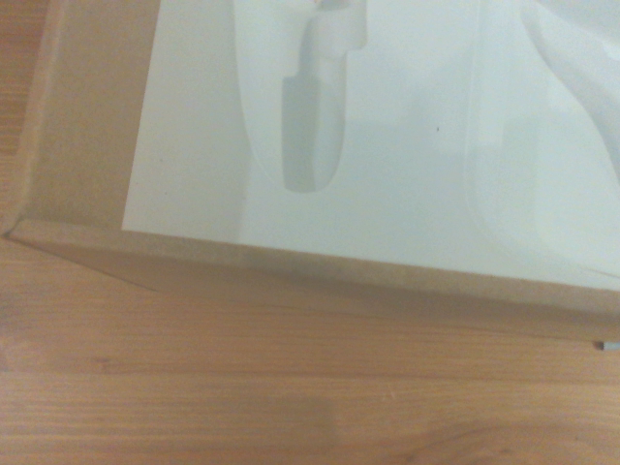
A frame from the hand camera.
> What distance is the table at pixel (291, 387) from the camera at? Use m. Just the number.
0.235
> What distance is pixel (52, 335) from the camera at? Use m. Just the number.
0.239
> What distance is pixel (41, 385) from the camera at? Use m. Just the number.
0.236
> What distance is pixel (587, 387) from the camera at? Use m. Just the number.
0.235
